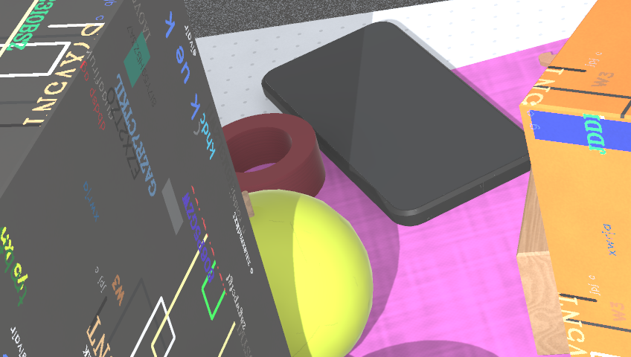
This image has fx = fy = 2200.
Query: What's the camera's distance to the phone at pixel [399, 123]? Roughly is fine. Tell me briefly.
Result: Around 93 centimeters.
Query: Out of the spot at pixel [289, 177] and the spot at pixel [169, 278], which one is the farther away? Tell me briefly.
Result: The spot at pixel [289, 177] lies farther out.
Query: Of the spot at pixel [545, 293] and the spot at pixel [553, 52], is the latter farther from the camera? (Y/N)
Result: Y
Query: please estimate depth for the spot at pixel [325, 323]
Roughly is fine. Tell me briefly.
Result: Depth: 78 centimeters.
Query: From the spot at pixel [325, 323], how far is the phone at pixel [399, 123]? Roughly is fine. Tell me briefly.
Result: My estimate is 17 centimeters.
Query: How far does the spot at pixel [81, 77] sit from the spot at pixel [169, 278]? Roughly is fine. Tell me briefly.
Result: About 8 centimeters apart.
